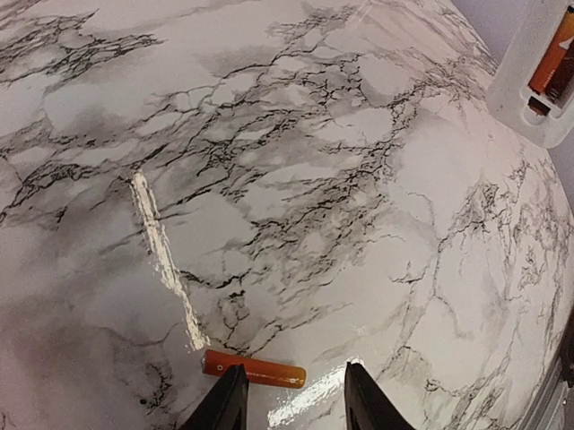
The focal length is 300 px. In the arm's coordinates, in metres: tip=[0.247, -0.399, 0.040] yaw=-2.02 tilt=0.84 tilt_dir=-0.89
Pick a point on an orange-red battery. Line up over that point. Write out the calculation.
Orange-red battery: pixel (262, 372)
Where the gripper would land: (269, 368)
Gap right in the picture ≈ -0.004 m
Gap up in the picture ≈ -0.002 m
Picture right, in the arm's axes = (cos(yaw), sin(yaw)) = (cos(-2.02), sin(-2.02)) = (-0.434, -0.901)
Picture up, in the arm's axes = (-sin(yaw), cos(yaw)) = (0.901, -0.434)
Move = gap right × picture right + gap up × picture up = -0.004 × (-0.434, -0.901) + (-0.002) × (0.901, -0.434) = (0.000, 0.004) m
Target = tip + move = (0.247, -0.399) + (0.000, 0.004) = (0.247, -0.395) m
Length of the move = √(0.000² + 0.004²) = 0.004 m
Lined up already (within 0.02 m)? 0.004 < 0.02, so yes
